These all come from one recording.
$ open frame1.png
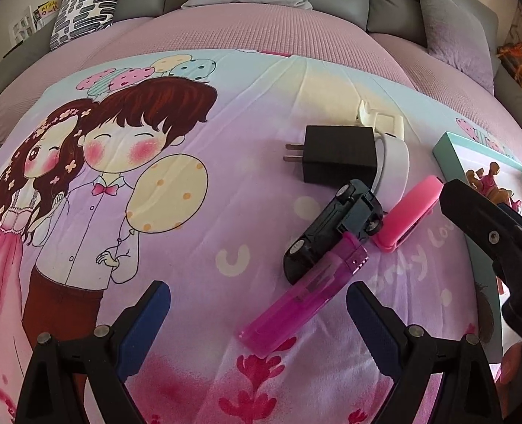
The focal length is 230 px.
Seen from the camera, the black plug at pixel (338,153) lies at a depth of one hundred forty-one millimetres.
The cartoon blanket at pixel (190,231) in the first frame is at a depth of one hundred thirty-nine millimetres.
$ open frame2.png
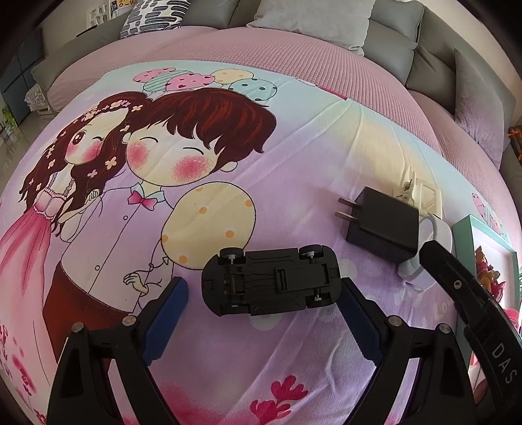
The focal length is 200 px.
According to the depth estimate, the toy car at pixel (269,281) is one hundred millimetres from the camera.
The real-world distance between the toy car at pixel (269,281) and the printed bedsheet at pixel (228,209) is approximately fifty-eight millimetres.
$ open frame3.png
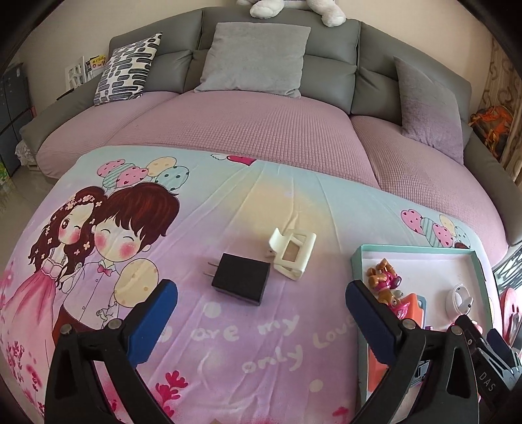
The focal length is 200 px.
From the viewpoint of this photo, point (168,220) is two hundred forty-nine millimetres away.
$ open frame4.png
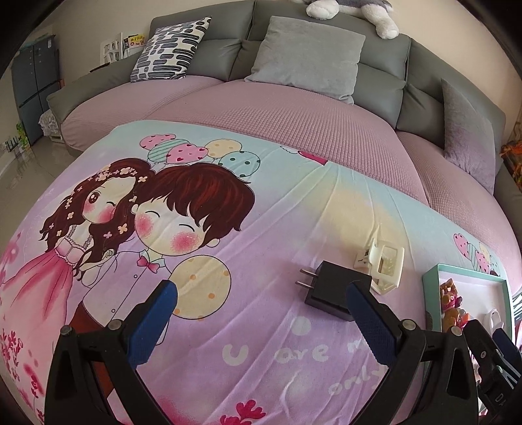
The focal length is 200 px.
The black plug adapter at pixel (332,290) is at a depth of one hundred fifty millimetres.
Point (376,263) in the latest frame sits one hundred seventy-three millimetres from the camera.
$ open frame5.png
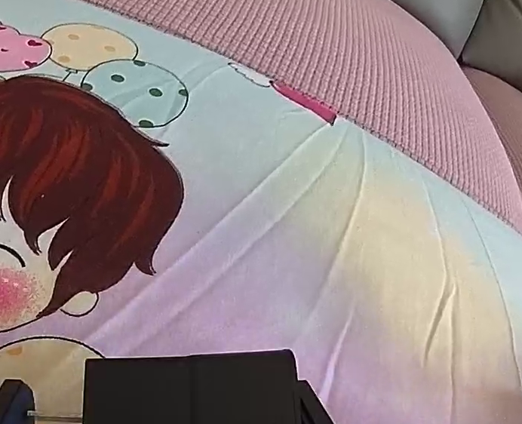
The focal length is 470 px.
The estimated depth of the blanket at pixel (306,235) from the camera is two hundred twenty-one millimetres.
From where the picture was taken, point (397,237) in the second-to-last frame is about two hundred twenty millimetres away.
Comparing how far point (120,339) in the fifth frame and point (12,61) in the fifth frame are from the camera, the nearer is point (120,339) in the fifth frame.
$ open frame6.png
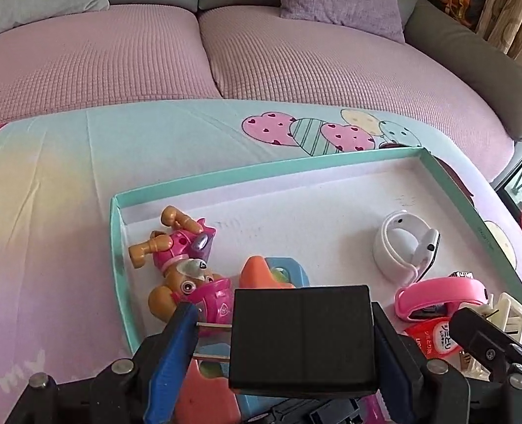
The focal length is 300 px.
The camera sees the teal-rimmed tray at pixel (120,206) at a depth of one hundred seventy-nine millimetres.
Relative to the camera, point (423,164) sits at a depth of two hundred eighty-one millimetres.
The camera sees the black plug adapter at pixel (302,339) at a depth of ninety-five millimetres.
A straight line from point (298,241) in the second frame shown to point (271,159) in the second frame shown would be sixty-eight millimetres long.
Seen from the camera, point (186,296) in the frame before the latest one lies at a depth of one hundred seventy millimetres.
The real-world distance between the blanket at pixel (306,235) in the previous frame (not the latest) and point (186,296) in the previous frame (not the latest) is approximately seventy-four millimetres.
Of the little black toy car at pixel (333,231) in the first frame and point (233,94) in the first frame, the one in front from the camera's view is the little black toy car at pixel (333,231) in the first frame.
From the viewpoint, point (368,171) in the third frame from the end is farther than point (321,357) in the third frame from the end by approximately two hundred one millimetres.
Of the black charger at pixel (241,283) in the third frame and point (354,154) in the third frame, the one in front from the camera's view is the black charger at pixel (241,283) in the third frame.
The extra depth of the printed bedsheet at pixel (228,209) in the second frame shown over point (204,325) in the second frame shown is thirty-one millimetres.
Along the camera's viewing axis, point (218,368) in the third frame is one hundred fifty-three millimetres out.
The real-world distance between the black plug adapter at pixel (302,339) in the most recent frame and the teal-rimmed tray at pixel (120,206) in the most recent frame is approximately one hundred forty-two millimetres.
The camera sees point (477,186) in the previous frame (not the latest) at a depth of four hundred three millimetres.
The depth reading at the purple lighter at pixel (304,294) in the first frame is one hundred five millimetres.
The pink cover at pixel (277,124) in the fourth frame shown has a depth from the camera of three hundred eighty-five millimetres.
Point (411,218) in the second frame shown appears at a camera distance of one hundred eleven millimetres.
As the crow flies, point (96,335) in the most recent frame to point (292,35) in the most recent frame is five hundred seventy-five millimetres.
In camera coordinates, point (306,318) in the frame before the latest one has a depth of one hundred eighty-nine millimetres.
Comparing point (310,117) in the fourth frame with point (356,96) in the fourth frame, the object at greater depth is point (356,96) in the fourth frame.
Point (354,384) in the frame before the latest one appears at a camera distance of one hundred eighty millimetres.
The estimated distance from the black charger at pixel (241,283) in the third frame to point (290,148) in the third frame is three hundred twenty-one millimetres.
